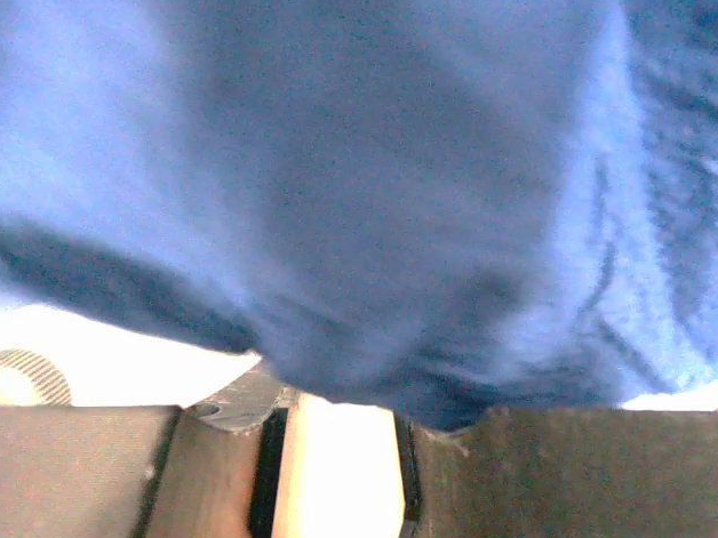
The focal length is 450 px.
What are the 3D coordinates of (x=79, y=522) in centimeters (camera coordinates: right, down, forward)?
(-1.8, 1.6, 2.8)

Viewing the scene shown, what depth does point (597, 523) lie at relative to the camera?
0.094 ft

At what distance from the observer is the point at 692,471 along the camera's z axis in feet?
0.108

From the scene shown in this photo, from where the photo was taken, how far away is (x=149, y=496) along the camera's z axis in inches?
1.17

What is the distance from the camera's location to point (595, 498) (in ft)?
0.098

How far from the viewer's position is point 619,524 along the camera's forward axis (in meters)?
0.029

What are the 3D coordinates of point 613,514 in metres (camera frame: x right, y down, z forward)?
(0.017, 0.016, 0.029)

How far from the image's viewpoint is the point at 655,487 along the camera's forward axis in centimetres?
3.2

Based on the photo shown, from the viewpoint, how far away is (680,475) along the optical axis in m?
0.032

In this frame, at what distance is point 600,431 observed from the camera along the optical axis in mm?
33

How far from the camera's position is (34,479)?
0.030 meters
